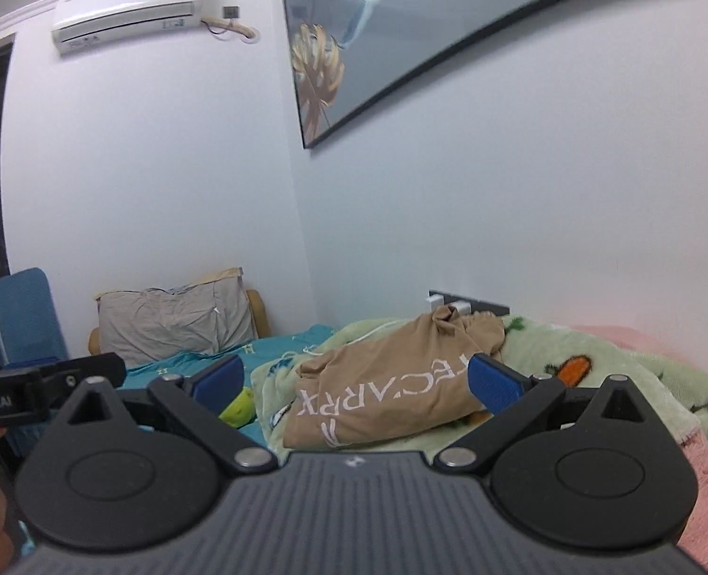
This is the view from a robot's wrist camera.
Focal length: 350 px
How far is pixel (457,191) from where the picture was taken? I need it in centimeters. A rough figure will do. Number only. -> 68
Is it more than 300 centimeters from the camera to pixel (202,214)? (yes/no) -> no
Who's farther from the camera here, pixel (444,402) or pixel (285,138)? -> pixel (285,138)
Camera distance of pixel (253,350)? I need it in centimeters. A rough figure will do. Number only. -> 130
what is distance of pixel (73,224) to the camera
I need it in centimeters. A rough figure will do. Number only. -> 119
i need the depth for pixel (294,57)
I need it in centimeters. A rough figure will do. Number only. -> 120
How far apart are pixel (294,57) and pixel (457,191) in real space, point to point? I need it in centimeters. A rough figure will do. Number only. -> 101
